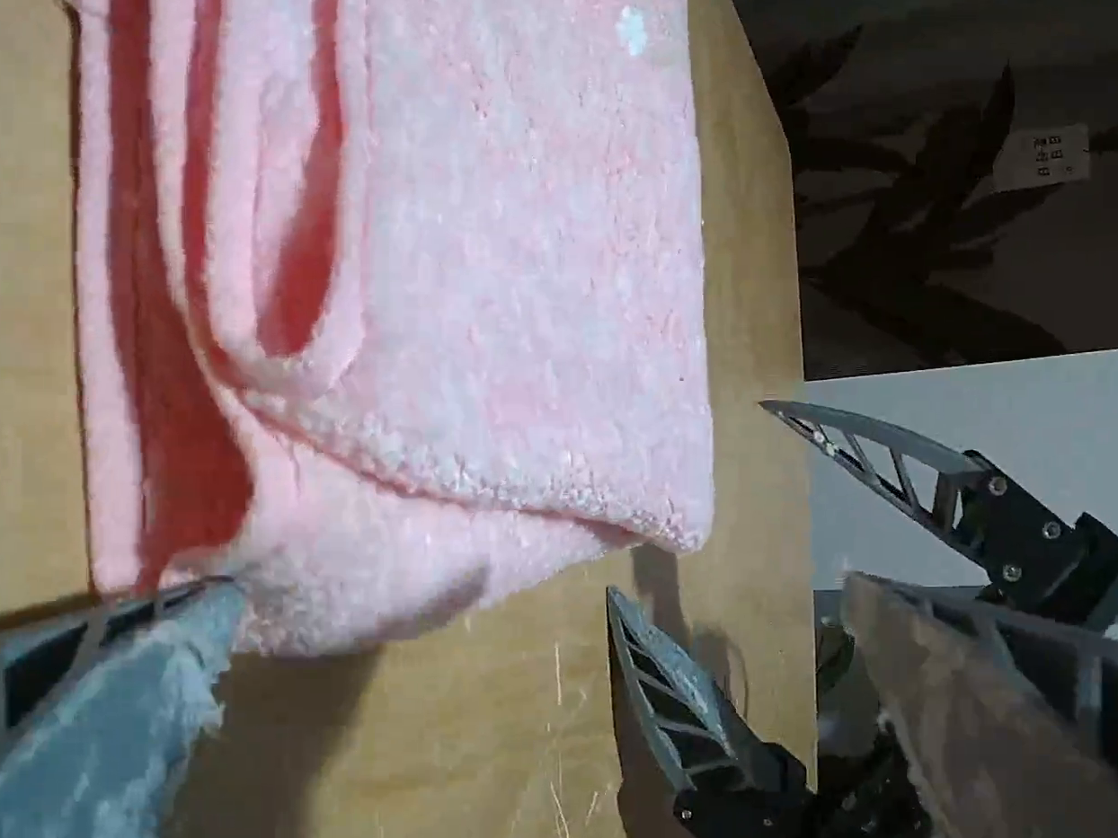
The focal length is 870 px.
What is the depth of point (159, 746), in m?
0.087
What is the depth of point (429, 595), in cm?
15.2
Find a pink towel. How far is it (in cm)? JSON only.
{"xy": [388, 256], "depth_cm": 13.7}
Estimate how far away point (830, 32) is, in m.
1.281
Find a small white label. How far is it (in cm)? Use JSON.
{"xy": [1043, 157], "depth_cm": 112.4}
